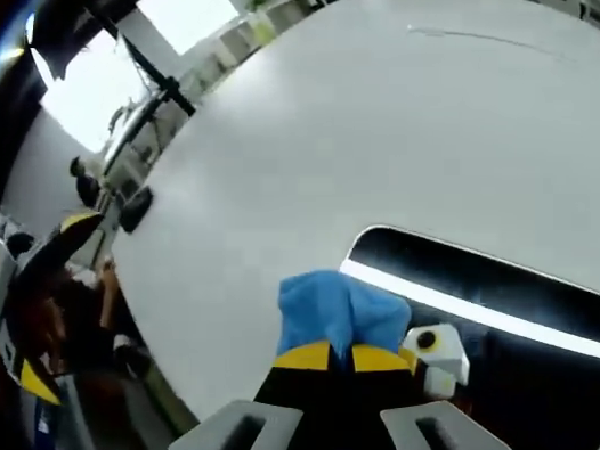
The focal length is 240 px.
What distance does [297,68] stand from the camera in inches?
14.02

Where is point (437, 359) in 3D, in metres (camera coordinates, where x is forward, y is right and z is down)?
(0.090, 0.065, 0.066)

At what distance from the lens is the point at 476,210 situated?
0.126 meters

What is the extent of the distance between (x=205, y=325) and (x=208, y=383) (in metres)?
0.053

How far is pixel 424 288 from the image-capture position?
0.388 feet

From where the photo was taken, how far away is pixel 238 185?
25.4 cm

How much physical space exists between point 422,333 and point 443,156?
130 mm

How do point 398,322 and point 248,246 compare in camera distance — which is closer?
point 398,322

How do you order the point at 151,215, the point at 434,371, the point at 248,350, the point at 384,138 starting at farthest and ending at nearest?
the point at 151,215 → the point at 384,138 → the point at 248,350 → the point at 434,371

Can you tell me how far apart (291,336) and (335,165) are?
14.1 centimetres

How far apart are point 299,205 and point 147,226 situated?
0.302 meters

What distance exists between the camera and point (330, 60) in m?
0.319

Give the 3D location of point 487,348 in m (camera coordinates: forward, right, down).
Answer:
(0.085, 0.096, 0.065)

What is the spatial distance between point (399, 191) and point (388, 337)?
10.2 centimetres

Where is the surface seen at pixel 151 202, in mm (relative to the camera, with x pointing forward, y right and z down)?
(388, -280, -45)

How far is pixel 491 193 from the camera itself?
0.125m

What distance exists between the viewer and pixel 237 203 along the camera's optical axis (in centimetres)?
24.0

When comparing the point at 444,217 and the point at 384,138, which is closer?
the point at 444,217

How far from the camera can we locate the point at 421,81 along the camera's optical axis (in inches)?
8.09

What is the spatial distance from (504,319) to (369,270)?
3.48 inches

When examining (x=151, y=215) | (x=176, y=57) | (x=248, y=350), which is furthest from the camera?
(x=176, y=57)

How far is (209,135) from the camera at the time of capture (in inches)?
15.02

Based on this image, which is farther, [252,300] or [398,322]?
[252,300]
